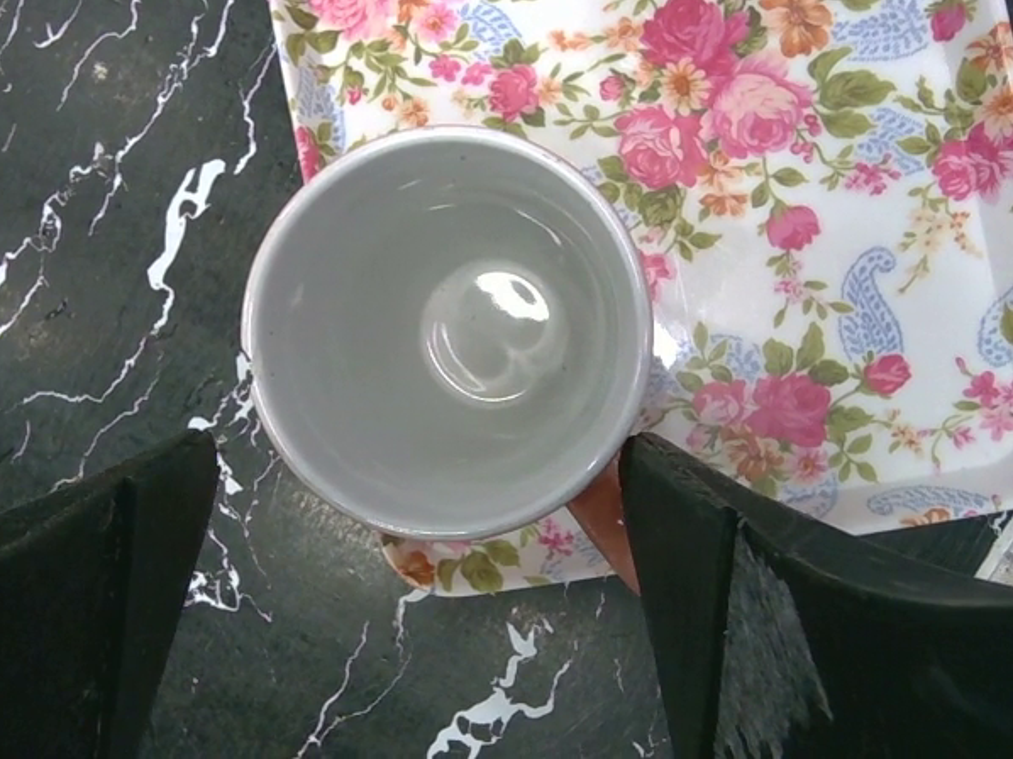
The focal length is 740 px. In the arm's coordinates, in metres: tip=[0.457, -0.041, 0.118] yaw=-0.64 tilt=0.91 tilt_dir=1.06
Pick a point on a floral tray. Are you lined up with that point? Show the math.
Floral tray: at (771, 88)
Going straight down, the gripper lands at: (472, 418)
Error right in the image ≈ 0.096 m
Error up in the image ≈ 0.104 m
Image right, in the arm's axes = (cos(yaw), sin(yaw)) = (cos(-0.64), sin(-0.64)) = (0.802, -0.597)
Image up, in the arm's axes = (-sin(yaw), cos(yaw)) = (0.597, 0.802)
Move = error right * image right + error up * image up = 0.096 * (0.802, -0.597) + 0.104 * (0.597, 0.802) = (0.139, 0.026) m
Goal = tip + move = (0.457, -0.041) + (0.139, 0.026) = (0.596, -0.015) m
Distance to move = sqrt(0.139^2 + 0.026^2) = 0.141 m
Lined up (within 0.02 m)? 0.141 >= 0.02, so no
